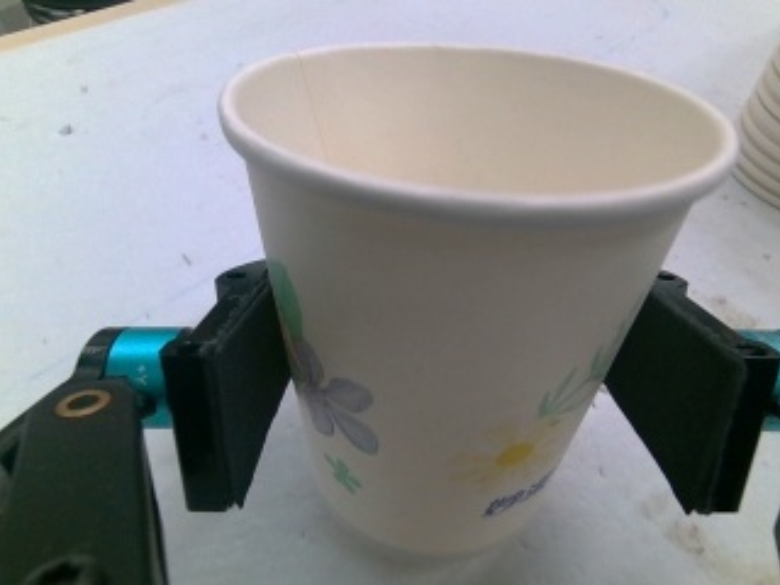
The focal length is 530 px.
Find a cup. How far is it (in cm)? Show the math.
Pixel: (481, 176)
Opposite edges: (456, 46), (562, 454)
Size in the image = sqrt((562 - 456)^2 + (454 - 46)^2) = 422 px
Real size ≈ 7.2 cm
Distance from the camera = focal length * real size / size in the image = 530 * 7.2 / 422 = 9.0 cm
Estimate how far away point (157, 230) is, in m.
0.180
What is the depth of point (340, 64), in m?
0.089
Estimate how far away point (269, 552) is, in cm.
11.4
